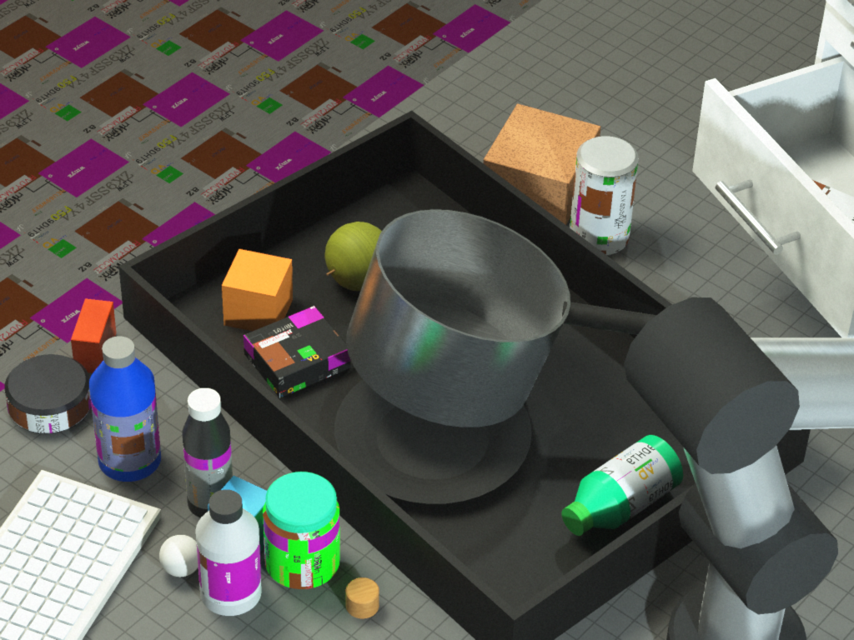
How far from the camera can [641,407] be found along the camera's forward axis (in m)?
2.260

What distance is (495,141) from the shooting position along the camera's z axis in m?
2.462

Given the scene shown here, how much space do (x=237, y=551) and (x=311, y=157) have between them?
1.531 metres

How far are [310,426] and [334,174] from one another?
13.21 inches

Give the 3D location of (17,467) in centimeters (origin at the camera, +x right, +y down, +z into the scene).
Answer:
(-40.4, 14.6, 218.5)

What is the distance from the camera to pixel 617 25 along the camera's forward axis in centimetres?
272.7

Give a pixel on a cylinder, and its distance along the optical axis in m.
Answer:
[362,597], 2.049 m

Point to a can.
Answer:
(605,192)

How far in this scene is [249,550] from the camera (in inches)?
79.09

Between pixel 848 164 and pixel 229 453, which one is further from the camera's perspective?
pixel 848 164

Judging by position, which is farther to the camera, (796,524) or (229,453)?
(229,453)

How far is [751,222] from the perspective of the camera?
85.04 inches

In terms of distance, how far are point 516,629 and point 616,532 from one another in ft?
0.659

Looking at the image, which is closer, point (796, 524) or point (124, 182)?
point (796, 524)

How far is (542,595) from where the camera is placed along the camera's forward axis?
1.992m

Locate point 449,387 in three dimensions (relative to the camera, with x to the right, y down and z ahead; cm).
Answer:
(2.2, 6.5, 213.2)

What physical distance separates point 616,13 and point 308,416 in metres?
0.779

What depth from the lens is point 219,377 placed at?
7.283ft

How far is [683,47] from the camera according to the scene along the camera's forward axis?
269.9 centimetres
